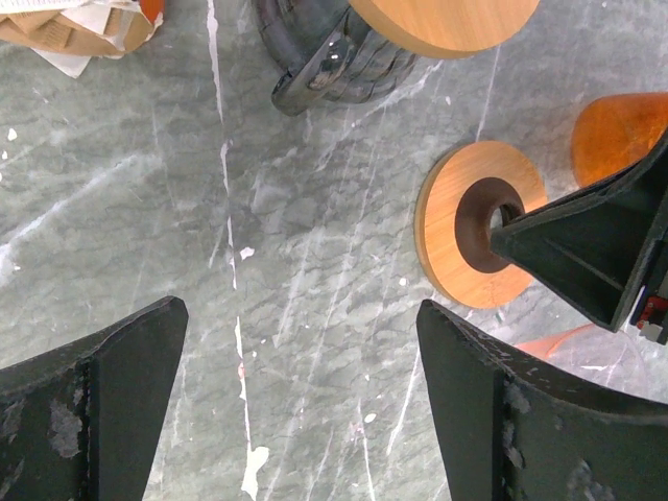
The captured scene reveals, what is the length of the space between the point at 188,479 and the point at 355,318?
0.138 metres

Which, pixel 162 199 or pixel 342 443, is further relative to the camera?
pixel 342 443

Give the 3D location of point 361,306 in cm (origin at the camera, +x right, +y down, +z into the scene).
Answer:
(1.8, 3.7, 29.8)

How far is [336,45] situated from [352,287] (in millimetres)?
152

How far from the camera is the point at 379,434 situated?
311mm

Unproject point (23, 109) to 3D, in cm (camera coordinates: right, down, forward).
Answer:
(-14.8, -6.7, 20.8)

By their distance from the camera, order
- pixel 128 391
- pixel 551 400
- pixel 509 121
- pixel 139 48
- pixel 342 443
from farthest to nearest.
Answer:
pixel 509 121
pixel 342 443
pixel 139 48
pixel 128 391
pixel 551 400

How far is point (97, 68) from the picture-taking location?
0.221 m

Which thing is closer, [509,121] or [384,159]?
[384,159]

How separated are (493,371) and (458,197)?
0.785 ft

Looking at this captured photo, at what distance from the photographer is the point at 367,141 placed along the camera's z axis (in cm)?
29.3

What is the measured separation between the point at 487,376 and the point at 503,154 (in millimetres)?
275

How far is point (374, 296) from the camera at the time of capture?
0.990ft

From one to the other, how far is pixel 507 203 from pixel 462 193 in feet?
0.118

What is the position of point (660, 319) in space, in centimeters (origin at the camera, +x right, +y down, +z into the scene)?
(14.0, 3.0, 19.6)

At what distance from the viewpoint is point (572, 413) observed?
0.199 ft

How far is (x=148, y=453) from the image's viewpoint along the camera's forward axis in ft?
0.384

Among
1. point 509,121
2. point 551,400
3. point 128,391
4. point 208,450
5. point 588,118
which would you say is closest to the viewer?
point 551,400

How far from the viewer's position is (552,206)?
0.815ft

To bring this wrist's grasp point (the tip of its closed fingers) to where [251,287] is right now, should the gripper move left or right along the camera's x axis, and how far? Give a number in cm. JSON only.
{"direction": "left", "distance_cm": 3.8}

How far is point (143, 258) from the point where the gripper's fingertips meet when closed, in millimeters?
127

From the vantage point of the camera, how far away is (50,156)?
21.5cm

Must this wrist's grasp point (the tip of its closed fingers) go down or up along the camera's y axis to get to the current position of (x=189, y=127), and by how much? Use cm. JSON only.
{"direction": "up", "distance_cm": 8.5}

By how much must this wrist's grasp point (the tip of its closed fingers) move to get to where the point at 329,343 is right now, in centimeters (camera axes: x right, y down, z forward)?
(0.8, 4.1, 14.0)

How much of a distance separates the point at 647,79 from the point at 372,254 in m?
0.329

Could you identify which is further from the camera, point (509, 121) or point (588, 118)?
point (588, 118)

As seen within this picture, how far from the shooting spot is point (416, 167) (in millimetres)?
311
